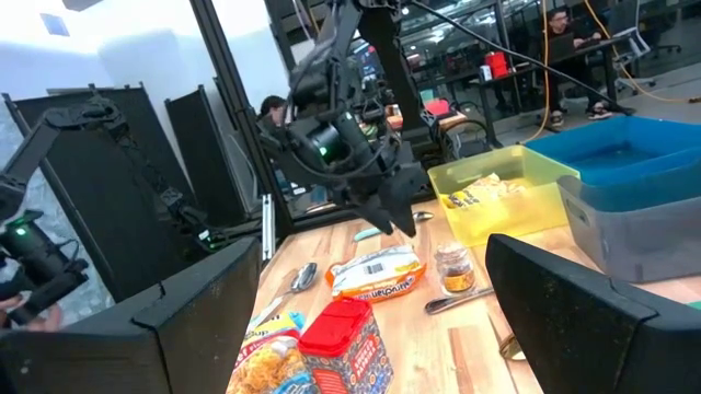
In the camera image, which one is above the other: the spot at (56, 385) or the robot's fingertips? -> the robot's fingertips
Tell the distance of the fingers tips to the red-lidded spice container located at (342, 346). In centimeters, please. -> about 19.7cm
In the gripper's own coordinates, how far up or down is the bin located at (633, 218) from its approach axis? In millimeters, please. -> down: 80mm
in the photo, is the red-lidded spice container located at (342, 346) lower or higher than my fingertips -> lower
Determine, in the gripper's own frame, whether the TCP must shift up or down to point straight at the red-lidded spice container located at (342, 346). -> down
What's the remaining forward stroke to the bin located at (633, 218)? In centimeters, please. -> about 20.6cm
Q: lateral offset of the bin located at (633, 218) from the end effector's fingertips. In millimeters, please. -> right: 256mm
